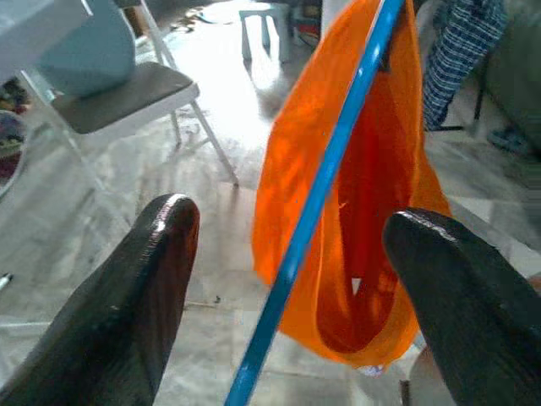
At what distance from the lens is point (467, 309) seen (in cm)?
6.7

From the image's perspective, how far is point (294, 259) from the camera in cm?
11.4

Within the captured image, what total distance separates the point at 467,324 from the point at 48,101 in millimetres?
1210

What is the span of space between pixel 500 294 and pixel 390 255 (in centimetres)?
4.1

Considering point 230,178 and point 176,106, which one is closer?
point 176,106

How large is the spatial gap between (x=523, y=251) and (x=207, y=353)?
34.17 inches

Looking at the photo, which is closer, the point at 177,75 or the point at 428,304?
the point at 428,304

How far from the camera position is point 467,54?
955 mm

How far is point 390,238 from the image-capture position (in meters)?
0.10

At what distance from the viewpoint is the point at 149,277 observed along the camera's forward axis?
6.5 cm

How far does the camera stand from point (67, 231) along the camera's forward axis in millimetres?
1154

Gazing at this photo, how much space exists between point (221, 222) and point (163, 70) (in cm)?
51.0

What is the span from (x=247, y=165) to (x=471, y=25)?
827 mm

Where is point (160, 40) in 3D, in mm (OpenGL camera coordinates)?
(-362, 521, -1098)

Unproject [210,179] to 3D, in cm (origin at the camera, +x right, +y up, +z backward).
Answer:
(-23.3, 8.7, -129.4)

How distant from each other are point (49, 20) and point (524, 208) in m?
1.20

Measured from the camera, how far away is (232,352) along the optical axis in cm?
84.6

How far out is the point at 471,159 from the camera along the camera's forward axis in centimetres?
116.3

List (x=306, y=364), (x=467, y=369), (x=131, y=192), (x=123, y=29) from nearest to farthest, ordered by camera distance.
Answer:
(x=467, y=369) → (x=306, y=364) → (x=123, y=29) → (x=131, y=192)

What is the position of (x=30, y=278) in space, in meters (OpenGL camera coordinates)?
(-0.732, -0.228, -1.033)

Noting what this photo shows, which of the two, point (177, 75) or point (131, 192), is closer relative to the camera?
point (177, 75)

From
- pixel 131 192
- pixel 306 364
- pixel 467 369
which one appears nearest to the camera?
pixel 467 369

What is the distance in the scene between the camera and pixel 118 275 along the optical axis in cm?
6.3
